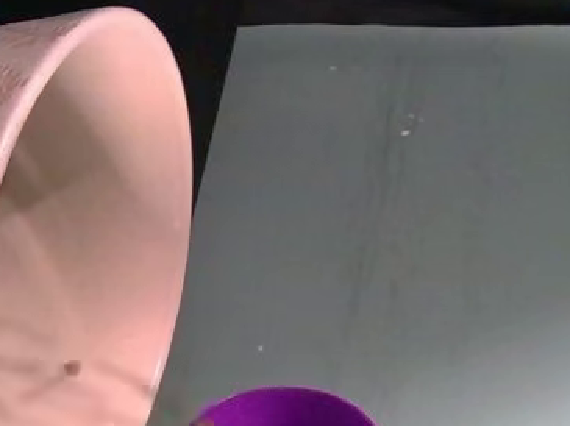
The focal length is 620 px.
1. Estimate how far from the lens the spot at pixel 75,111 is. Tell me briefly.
The depth of the spot at pixel 75,111 is 18.4 cm.
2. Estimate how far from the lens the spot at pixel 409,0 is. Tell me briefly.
The depth of the spot at pixel 409,0 is 80.7 cm.
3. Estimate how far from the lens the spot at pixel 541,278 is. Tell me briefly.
The depth of the spot at pixel 541,278 is 76.9 cm.
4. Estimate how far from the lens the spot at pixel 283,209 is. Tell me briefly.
The depth of the spot at pixel 283,209 is 81.4 cm.
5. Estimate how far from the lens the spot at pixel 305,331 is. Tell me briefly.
The depth of the spot at pixel 305,331 is 75.6 cm.
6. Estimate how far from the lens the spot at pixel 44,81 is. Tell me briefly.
The depth of the spot at pixel 44,81 is 10.6 cm.
